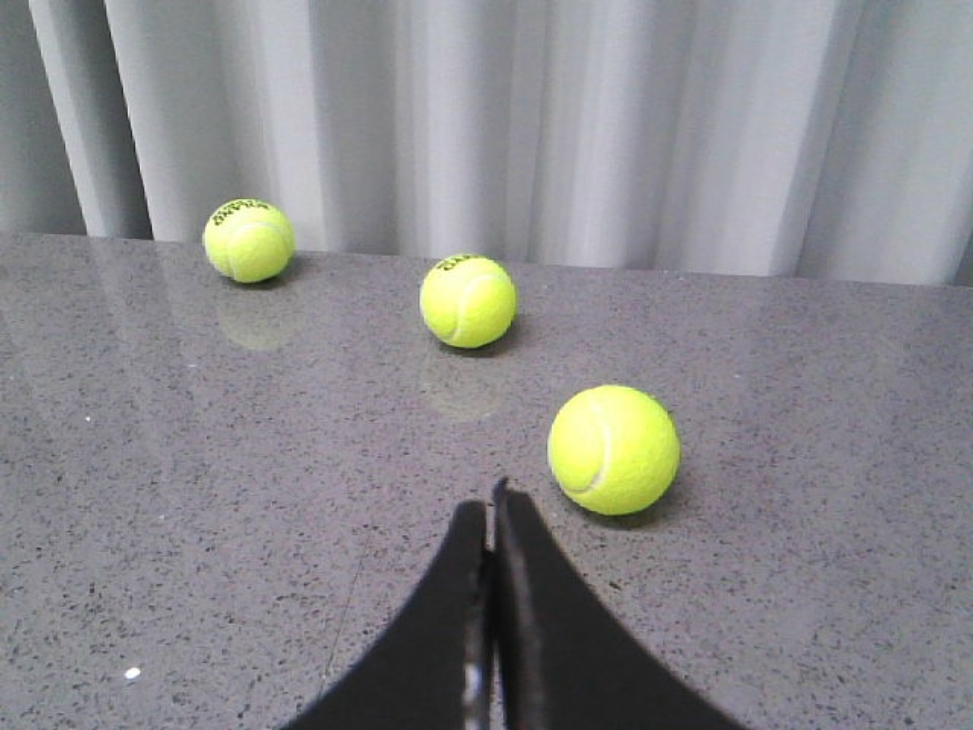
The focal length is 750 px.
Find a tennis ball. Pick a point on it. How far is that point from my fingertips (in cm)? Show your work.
Where the fingertips would meet: at (500, 552), depth ≈ 11.7 cm
Tennis ball: at (613, 441), depth ≈ 36.6 cm
Forward = object depth − fingertip depth = 36.6 − 11.7 = 24.9 cm
Right of the fingertips ≈ 6.1 cm
Down from the fingertips ≈ 1.4 cm
Distance = √(forward² + right² + down²) = √(24.9² + 6.1² + 1.4²) = 25.7 cm
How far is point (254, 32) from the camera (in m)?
0.607
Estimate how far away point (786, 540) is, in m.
0.386
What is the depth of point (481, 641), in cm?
7.9
